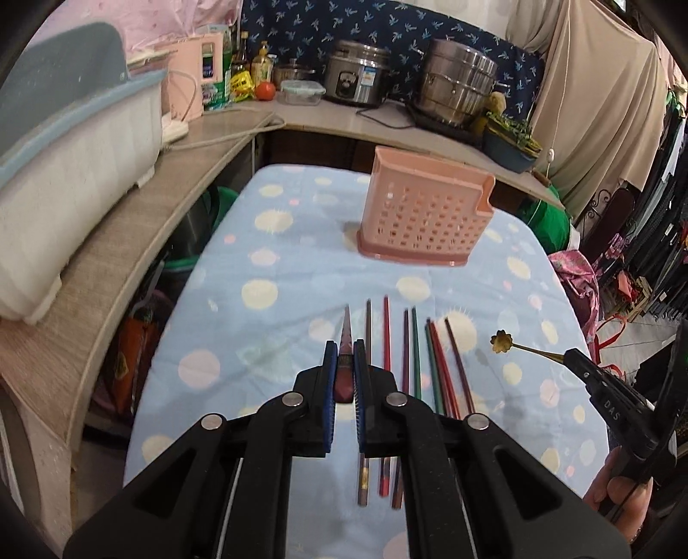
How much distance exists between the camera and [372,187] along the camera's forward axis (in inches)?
12.73

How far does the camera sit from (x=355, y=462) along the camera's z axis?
209mm

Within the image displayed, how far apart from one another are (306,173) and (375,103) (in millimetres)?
601

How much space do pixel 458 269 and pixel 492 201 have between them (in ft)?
2.251

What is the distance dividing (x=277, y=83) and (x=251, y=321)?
1.048 metres

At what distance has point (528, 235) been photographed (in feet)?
1.769

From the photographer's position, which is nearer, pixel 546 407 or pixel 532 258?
pixel 546 407

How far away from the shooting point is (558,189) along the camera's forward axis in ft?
3.598

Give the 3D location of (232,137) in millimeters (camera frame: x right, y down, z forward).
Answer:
(-230, -290, 450)

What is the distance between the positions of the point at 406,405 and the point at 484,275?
396 mm

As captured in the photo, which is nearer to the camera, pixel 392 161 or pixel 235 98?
pixel 392 161

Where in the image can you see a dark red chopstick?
(345,344)

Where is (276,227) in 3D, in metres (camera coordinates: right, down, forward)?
(-0.106, -0.080, 0.395)

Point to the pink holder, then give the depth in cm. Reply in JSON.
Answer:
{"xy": [424, 211], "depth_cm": 32.2}

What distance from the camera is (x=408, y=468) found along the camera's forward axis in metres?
0.047

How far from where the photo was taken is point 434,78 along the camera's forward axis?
0.671 meters

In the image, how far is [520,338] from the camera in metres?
0.327

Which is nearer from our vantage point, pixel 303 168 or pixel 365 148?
pixel 303 168

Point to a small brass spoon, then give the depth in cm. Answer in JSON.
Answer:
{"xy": [522, 347], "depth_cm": 30.6}

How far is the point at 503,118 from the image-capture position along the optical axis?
0.745 metres
